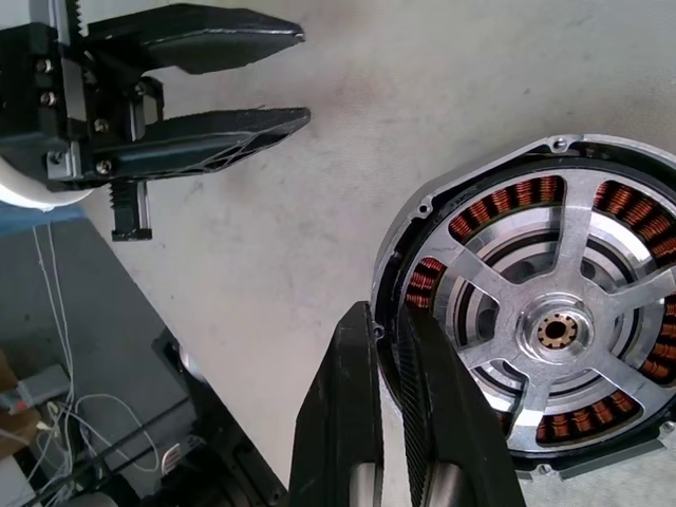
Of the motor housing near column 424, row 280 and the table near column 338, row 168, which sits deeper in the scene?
The table is more distant.

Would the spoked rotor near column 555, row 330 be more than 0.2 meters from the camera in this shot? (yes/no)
no

